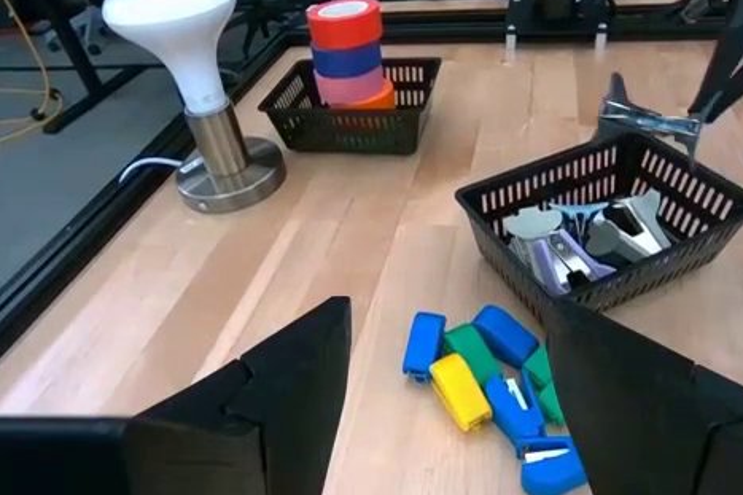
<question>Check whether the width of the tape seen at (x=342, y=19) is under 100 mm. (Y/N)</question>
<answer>Y</answer>
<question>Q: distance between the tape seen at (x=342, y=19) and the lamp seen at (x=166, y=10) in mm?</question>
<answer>134 mm</answer>
